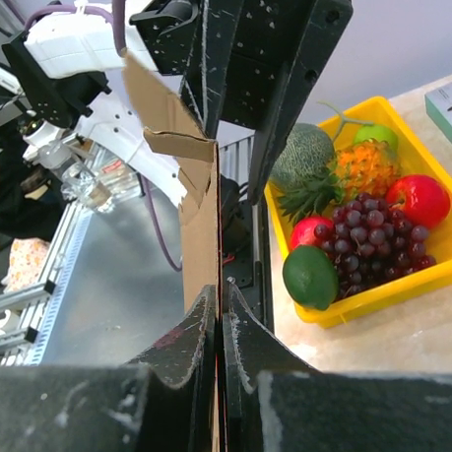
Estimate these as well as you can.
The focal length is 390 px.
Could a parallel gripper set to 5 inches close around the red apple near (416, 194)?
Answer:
Yes
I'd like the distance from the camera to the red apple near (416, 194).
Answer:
Approximately 19.2 inches
